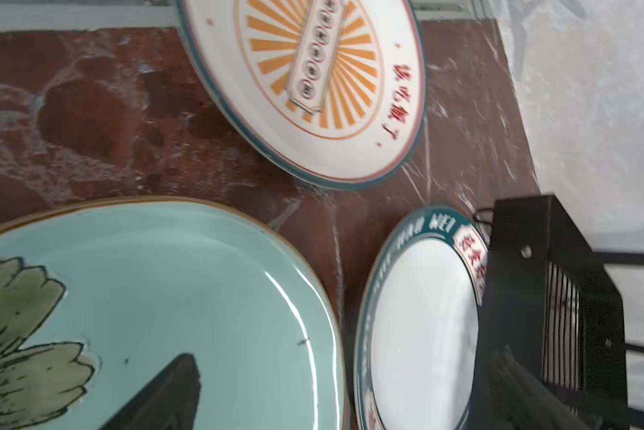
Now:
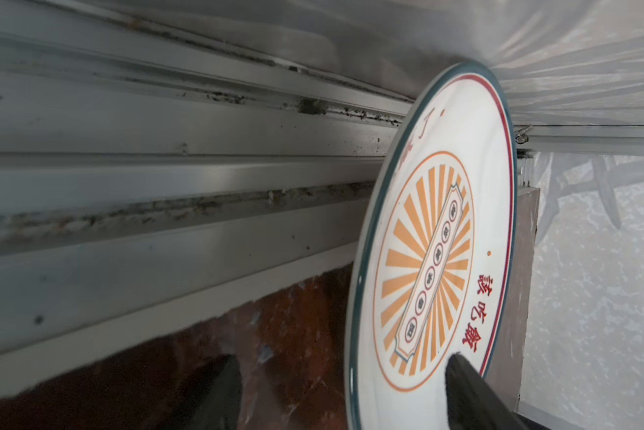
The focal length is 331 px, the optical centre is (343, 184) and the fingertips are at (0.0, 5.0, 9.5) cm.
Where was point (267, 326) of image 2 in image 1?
[139, 49]
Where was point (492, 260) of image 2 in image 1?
[403, 51]
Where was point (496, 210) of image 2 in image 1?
[390, 5]
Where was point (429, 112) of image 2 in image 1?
out of view
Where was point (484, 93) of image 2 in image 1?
out of view
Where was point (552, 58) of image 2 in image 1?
out of view
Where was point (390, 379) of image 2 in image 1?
[294, 121]
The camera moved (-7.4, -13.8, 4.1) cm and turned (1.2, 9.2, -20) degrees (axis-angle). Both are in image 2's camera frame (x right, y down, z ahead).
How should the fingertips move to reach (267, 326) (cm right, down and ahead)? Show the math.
In image 1: (139, 49)
Lens distortion: small
Without the rotation = (139, 49) rotated by (-1.2, -9.2, 20) degrees = (128, -34)
Parallax in y = -34 - 326 = -360 px
Pixels from centre = -34 - 184 = -218 px
Depth = (focal length * move down - pixels from centre * move ahead) / parallax = (331 * (-13.8) - (-218) * 4.1) / (-360) = (-4567.8 - (-893.8)) / (-360) = -3674 / (-360) = 10.2 cm
Right of the camera ~ -2.3 cm
Down from the camera ~ 4.1 cm
Offset = (right, down, depth) - fingertips = (-2.3, 4.1, 10.2) - (0.0, 5.0, 9.5) = (-2.3, -0.9, 0.7) cm
Between the fingers? maybe
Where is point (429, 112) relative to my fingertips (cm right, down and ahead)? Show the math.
In image 1: out of view, so can't triangulate
Depth by eye ~ 14.0 cm
Right of the camera ~ 3.6 cm
Down from the camera ~ -2.8 cm
Offset = (right, down, depth) - fingertips = (3.6, -2.8, 14.0) - (0.0, 5.0, 9.5) = (3.6, -7.8, 4.5) cm
Between the fingers? no
